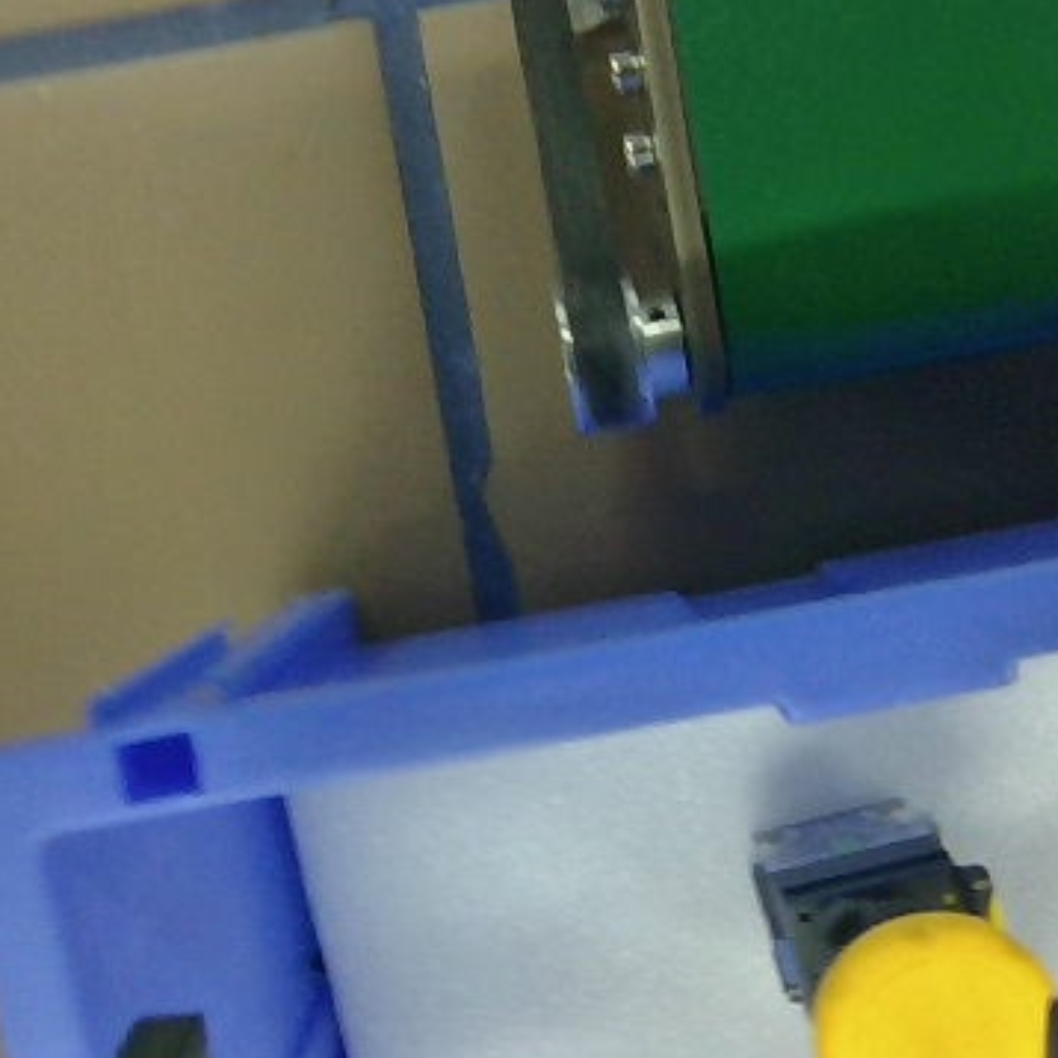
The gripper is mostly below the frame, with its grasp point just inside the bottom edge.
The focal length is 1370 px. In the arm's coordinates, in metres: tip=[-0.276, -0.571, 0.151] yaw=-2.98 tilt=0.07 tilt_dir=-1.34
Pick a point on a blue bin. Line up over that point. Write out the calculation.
Blue bin: pixel (128, 867)
Spot straight below the gripper: (579, 794)
Offset right in the image ≈ -0.073 m
Offset up in the image ≈ 0.008 m (as if seen from straight overhead; perspective puts the point's pixel below the landing spot)
Image right, in the arm's axes = (cos(yaw), sin(yaw)) = (cos(-2.98), sin(-2.98)) = (-0.987, -0.161)
Image up, in the arm's axes = (-sin(yaw), cos(yaw)) = (0.161, -0.987)
Move = offset right · image right + offset up · image up = -0.073 · (-0.987, -0.161) + 0.008 · (0.161, -0.987) = (0.073, 0.004) m
Goal = tip + move = (-0.276, -0.571) + (0.073, 0.004) = (-0.203, -0.567) m
Distance to move = √(0.073² + 0.004²) = 0.073 m
Lined up before moving (within 0.02 m)? 0.073 ≥ 0.02, so no
